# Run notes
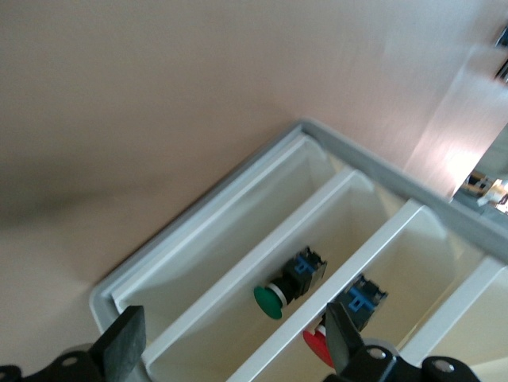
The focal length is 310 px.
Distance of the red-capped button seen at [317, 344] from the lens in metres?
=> 0.253 m
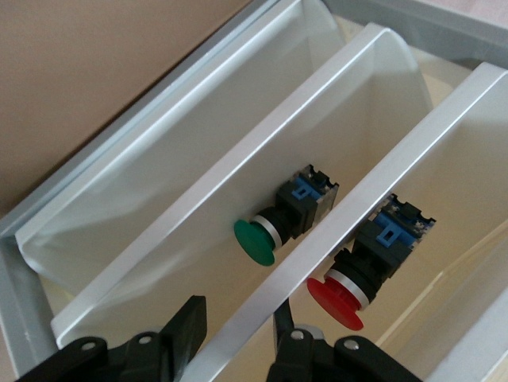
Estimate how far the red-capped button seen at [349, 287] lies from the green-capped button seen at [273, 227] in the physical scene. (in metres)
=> 0.065 m
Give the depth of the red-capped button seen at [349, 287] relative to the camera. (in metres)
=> 0.164 m
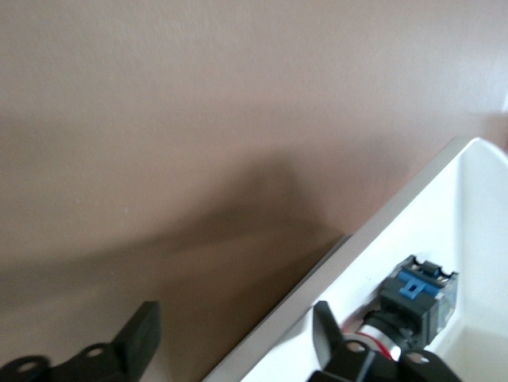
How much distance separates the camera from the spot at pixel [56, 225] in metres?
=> 0.208 m
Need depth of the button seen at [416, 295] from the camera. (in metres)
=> 0.180 m
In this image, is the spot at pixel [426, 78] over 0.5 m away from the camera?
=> no
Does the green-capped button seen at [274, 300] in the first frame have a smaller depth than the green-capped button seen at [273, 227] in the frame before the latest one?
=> no
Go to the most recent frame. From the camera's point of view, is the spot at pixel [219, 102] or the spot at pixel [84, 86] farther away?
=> the spot at pixel [219, 102]
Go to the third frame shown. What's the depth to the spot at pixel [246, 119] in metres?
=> 0.266 m
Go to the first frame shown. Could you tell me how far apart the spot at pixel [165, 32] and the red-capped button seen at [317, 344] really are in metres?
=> 0.259 m
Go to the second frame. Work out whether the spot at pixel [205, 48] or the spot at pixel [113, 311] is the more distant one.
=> the spot at pixel [205, 48]
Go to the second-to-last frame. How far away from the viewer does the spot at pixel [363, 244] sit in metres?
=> 0.170 m
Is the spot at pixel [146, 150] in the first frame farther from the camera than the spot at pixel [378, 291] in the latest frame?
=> yes
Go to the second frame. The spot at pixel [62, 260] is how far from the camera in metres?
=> 0.204 m
